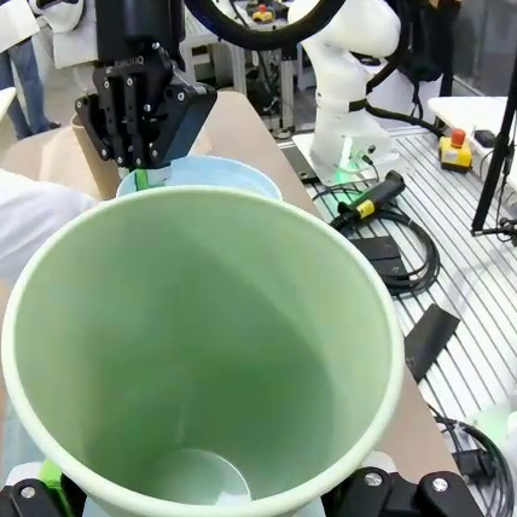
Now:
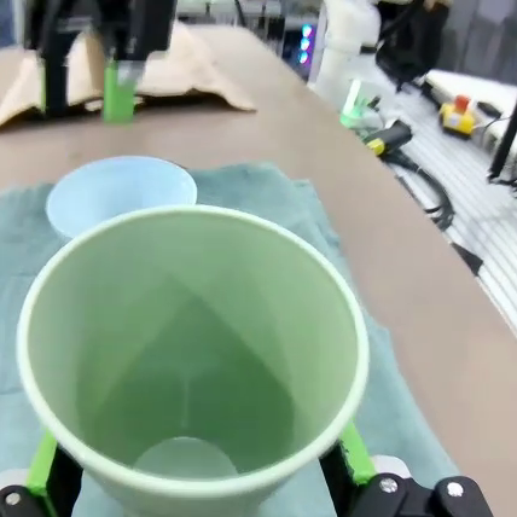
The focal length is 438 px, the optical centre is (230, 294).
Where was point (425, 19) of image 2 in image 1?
[433, 17]
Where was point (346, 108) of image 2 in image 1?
[342, 162]
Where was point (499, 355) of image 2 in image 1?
[417, 449]
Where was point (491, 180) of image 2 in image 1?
[473, 233]
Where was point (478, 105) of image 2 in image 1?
[476, 134]
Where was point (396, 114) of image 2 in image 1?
[392, 159]
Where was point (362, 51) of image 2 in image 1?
[351, 108]
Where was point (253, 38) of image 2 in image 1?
[248, 104]
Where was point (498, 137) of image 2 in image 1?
hidden
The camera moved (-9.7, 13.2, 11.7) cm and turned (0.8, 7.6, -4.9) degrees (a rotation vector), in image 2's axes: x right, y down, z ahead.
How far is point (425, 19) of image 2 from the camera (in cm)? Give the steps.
In image 1: (433, 17)
Lens distortion: too large to triangulate
Depth by eye ≈ 192.7 cm
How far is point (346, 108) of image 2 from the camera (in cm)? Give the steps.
In image 1: (342, 162)
Lens distortion: too large to triangulate
Depth by eye ≈ 87.0 cm
